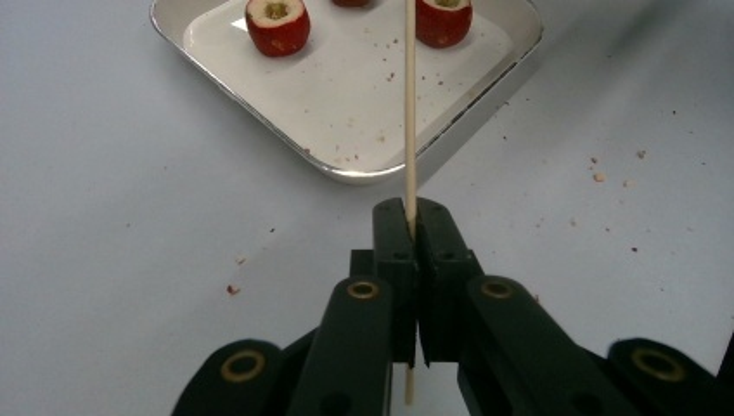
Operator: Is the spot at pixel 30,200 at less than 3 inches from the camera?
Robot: no
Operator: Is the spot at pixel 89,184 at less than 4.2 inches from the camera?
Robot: no
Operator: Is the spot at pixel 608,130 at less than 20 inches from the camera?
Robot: yes
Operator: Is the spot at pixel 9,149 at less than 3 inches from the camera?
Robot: no
